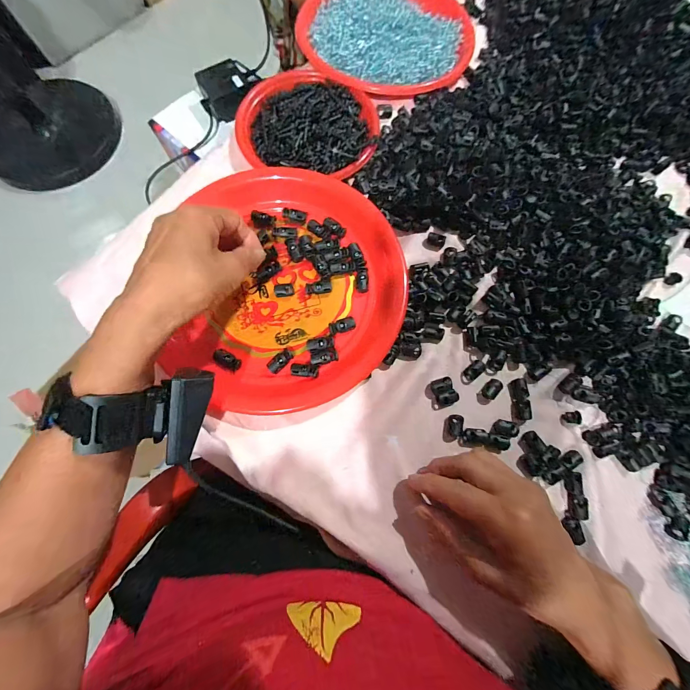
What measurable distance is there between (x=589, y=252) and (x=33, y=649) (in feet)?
1.70

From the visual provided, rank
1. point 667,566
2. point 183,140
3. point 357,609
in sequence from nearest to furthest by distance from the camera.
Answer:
point 357,609, point 667,566, point 183,140

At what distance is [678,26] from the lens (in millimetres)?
364

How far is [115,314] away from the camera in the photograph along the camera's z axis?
0.647 ft

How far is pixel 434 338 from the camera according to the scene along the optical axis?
32.6 centimetres

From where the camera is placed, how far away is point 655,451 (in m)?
0.29

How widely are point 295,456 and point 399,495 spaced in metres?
0.10

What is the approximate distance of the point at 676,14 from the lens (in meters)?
0.36

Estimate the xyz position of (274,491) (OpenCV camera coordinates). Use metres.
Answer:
(-0.061, 0.129, 0.279)

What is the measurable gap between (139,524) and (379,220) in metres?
0.38

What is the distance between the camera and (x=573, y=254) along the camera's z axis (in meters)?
0.33

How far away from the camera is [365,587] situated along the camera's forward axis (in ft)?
0.84

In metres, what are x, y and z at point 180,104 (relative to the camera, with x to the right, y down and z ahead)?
(-0.308, -0.452, 0.597)

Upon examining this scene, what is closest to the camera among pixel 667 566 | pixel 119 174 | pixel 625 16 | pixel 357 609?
pixel 357 609

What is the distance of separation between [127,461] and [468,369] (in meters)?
0.30

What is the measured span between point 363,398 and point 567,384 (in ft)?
0.66

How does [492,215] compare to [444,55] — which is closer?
[492,215]

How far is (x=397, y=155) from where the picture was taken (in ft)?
1.18

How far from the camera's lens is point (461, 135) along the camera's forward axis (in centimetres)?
33.6

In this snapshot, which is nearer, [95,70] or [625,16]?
[625,16]

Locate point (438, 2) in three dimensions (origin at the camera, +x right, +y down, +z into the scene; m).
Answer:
(0.127, -0.464, 0.431)

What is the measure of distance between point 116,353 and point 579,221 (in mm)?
433

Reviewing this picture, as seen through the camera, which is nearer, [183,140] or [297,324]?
[297,324]
